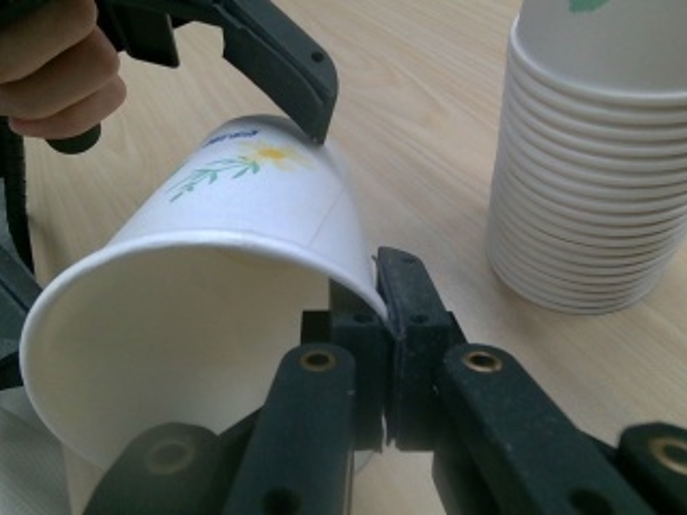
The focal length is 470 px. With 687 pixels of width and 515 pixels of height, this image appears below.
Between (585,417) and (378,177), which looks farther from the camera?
(378,177)

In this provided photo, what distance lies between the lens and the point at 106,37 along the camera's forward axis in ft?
0.509

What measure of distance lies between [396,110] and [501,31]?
11.5 centimetres

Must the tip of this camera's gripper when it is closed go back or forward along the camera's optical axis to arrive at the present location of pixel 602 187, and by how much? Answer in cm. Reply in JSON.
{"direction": "forward", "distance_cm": 2.9}

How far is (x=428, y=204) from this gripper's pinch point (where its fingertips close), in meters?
0.140

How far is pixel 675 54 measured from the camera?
0.359 feet

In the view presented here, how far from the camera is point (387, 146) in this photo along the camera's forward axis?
10.97 inches

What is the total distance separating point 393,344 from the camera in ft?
0.254

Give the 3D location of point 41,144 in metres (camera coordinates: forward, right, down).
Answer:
(0.350, -0.232, -0.087)

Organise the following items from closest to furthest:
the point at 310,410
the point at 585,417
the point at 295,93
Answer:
the point at 310,410 → the point at 295,93 → the point at 585,417

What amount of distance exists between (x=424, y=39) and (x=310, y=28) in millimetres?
104

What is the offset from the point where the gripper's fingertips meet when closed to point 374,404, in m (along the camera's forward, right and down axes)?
(-0.034, 0.000, 0.018)

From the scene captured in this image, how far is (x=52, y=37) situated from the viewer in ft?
0.429

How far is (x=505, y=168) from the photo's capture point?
171 millimetres

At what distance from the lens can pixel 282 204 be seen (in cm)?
7.8

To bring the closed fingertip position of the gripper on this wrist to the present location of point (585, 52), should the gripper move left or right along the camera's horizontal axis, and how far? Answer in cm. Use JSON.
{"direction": "right", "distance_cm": 5.6}

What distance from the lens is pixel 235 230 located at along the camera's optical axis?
0.229 ft

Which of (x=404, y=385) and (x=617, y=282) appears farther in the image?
(x=617, y=282)

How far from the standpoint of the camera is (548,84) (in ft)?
0.431

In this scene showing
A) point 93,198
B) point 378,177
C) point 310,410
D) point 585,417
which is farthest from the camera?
point 93,198

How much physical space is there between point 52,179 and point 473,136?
0.281 meters

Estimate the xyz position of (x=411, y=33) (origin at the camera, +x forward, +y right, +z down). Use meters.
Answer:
(0.361, 0.052, -0.174)

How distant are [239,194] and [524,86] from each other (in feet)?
0.341

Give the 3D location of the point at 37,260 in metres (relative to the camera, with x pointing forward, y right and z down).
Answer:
(0.266, -0.179, 0.002)

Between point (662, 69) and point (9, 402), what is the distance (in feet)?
1.021

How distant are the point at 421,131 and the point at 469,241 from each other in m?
0.090

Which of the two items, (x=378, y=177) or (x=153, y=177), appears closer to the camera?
(x=378, y=177)
